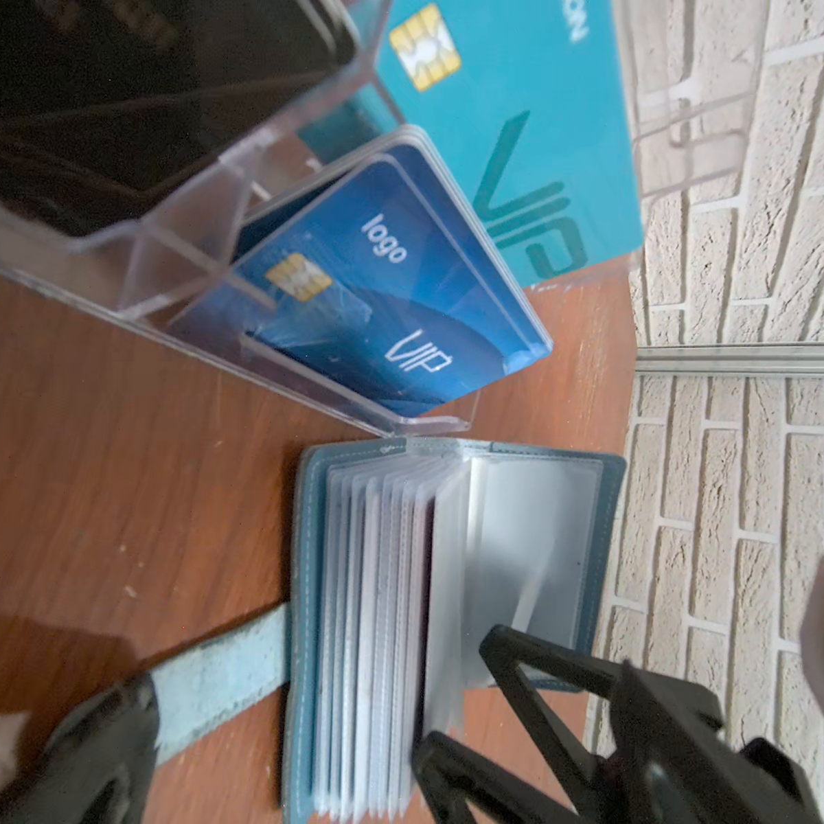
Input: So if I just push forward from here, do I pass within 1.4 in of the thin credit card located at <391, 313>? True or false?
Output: false
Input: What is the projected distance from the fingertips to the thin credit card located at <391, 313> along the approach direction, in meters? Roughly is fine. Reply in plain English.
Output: In the gripper's forward direction, the gap from the tips to the thin credit card located at <391, 313> measures 0.04 m.
